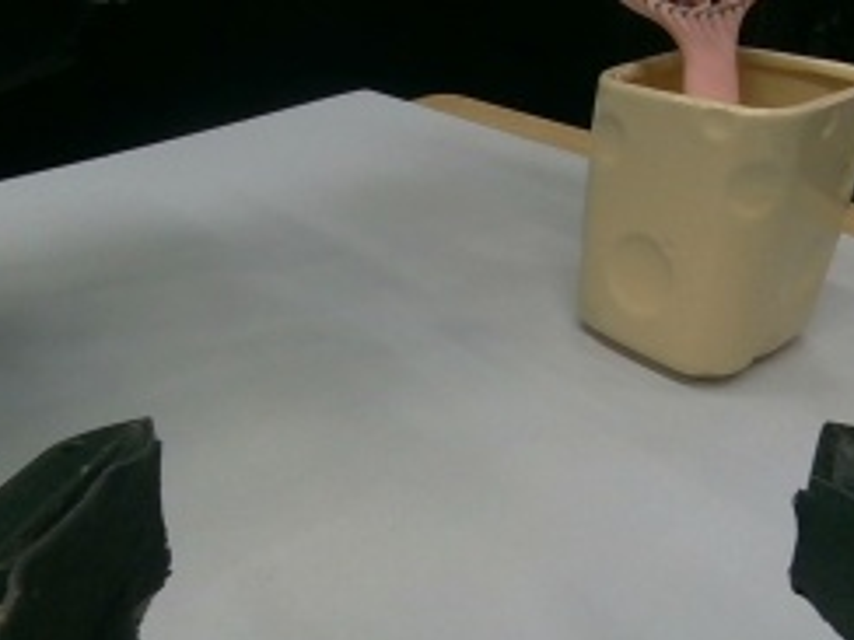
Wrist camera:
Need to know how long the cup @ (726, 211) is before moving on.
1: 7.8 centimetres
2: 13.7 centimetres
2
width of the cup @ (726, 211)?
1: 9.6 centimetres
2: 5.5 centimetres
1
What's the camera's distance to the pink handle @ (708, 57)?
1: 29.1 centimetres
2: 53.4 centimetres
1
